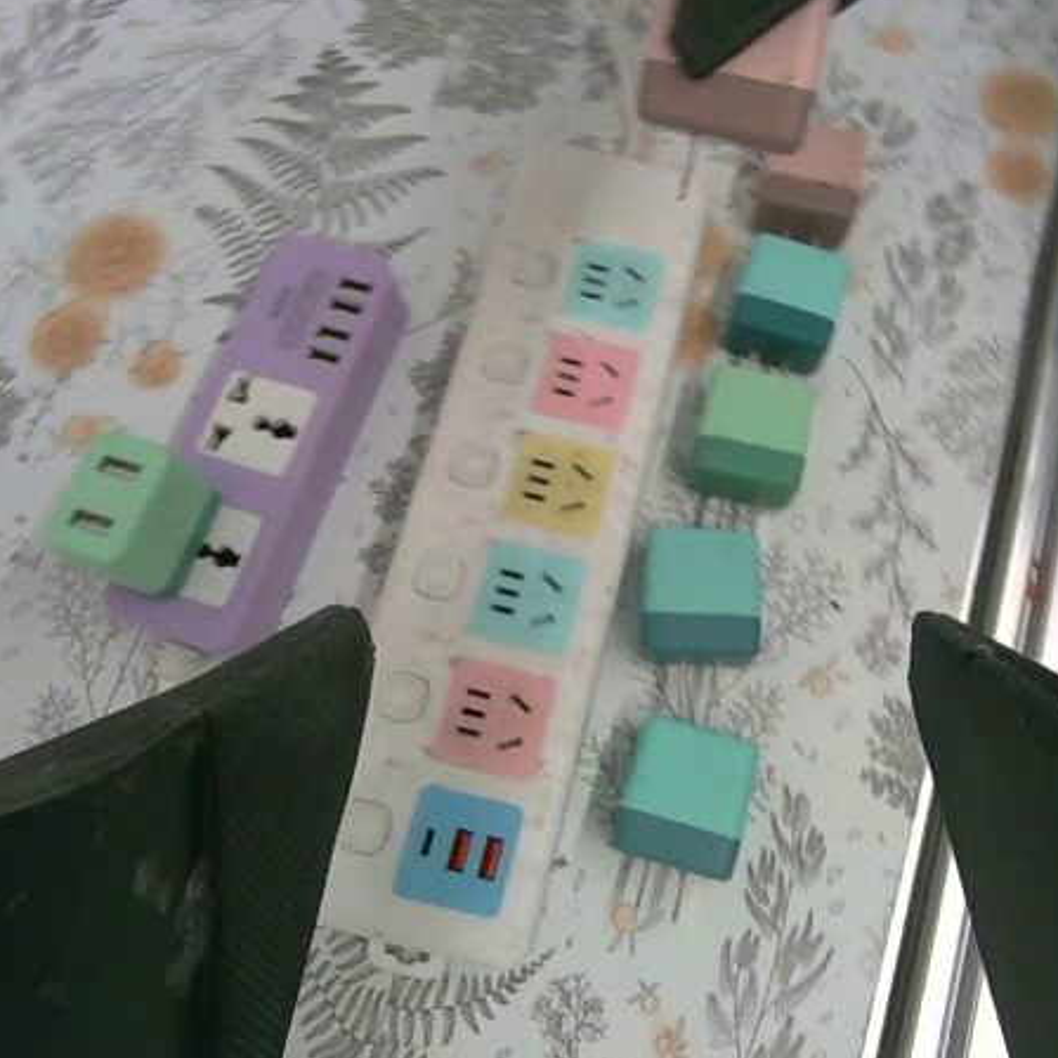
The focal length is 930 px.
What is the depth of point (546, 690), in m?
0.31
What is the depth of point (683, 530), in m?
0.33
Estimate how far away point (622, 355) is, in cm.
34.6
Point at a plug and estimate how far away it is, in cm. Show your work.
Pixel: (135, 508)
Edge pixels: (72, 480), (198, 546)
Span in the image = √((198 - 72)² + (546 - 480)²) = 142 px
Physical span ≈ 4.4 cm
Depth = focal length · physical span / span in the image = 930 · 4.4 / 142 = 28.8 cm
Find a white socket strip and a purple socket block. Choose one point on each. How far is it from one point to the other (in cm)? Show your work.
White socket strip: pixel (499, 598), depth ≈ 31.5 cm
Purple socket block: pixel (319, 327), depth ≈ 34.4 cm
Gap across the image ≈ 12.1 cm
Depth gap = 34.4 - 31.5 = 2.9 cm
Total distance = √(gap across the image² + depth gap²) = √(12.1² + 2.9²) = 12.4 cm
